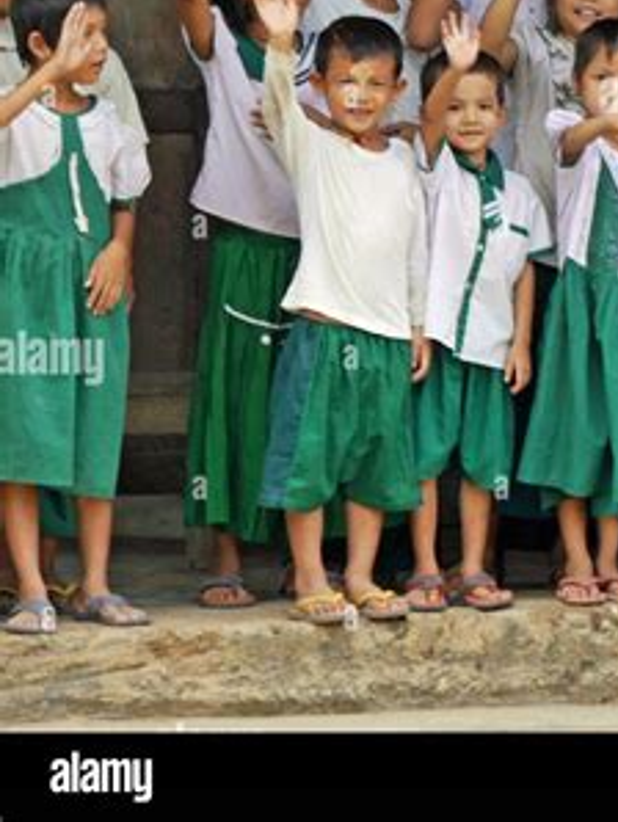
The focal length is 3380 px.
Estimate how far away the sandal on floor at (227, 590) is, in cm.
779.3
